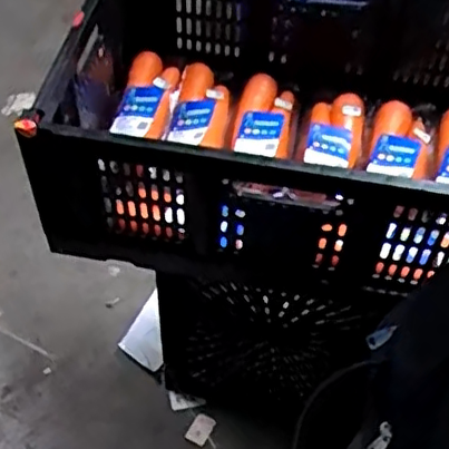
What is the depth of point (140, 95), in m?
0.996
